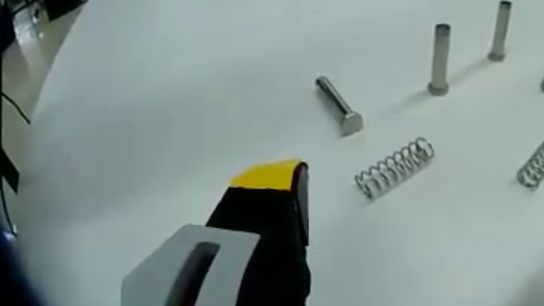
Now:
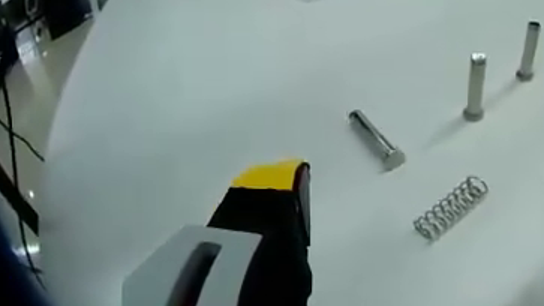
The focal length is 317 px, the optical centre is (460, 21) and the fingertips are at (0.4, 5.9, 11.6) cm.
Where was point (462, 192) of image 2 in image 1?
[409, 153]
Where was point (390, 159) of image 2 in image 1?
[348, 123]
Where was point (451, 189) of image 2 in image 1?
[398, 149]
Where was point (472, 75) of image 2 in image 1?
[437, 47]
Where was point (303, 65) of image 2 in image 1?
[282, 37]
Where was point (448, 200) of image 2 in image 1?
[394, 158]
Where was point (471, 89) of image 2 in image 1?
[435, 62]
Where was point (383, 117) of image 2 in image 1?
[349, 86]
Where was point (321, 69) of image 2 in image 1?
[298, 42]
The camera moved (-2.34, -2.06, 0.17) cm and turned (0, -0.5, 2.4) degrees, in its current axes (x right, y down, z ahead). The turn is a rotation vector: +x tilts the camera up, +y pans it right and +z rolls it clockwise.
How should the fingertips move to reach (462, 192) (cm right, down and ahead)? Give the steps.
Match in image 1: (409, 153)
Lens distortion: too large to triangulate
Depth ≈ 18.6 cm
Right of the camera ≈ 0.1 cm
Down from the camera ≈ 11.2 cm
Offset = (right, down, depth) − fingertips = (0.1, 11.2, 18.6) − (0.4, 5.9, 11.6) = (-0.3, 5.3, 7.0) cm
Between the fingers? no
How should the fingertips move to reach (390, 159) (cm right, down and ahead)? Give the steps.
Match in image 1: (348, 123)
Lens distortion: large, but it mostly cancels out here
With the camera's turn undone = (348, 123) rotated by (0, 0.5, -2.4) degrees = (355, 127)
Parallax in x = 355 − 390 = -35 px
Pixels from centre = 355 − 460 = -105 px
Depth = (focal length × move right − pixels from centre × move ahead) / parallax = (317 × (-2.34) − (-105) × 0.17) / (-35) = (-741.78 − (-17.85)) / (-35) = -723.93 / (-35) = 20.7 cm
Right of the camera ≈ -5.0 cm
Down from the camera ≈ 9.9 cm
Offset = (right, down, depth) − fingertips = (-5.0, 9.9, 20.7) − (0.4, 5.9, 11.6) = (-5.4, 4.0, 9.1) cm
Between the fingers? no
